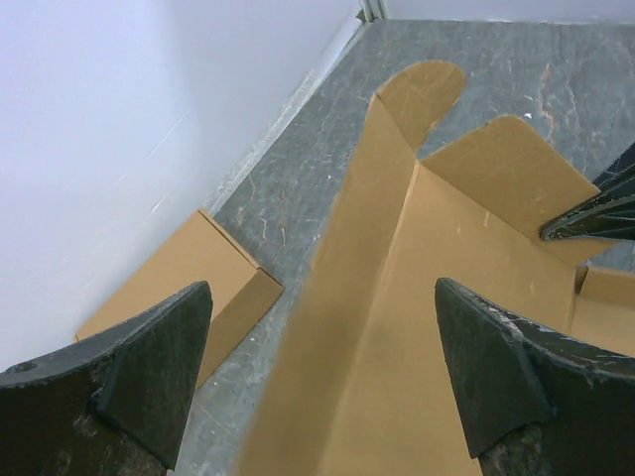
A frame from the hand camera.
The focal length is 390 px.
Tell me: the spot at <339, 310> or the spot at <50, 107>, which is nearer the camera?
The spot at <339, 310>
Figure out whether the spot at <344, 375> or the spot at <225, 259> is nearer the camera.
The spot at <344, 375>
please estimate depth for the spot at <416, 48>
683 mm
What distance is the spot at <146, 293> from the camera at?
543 mm
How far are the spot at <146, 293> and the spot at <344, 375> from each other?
432 mm
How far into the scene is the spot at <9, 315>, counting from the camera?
508 mm
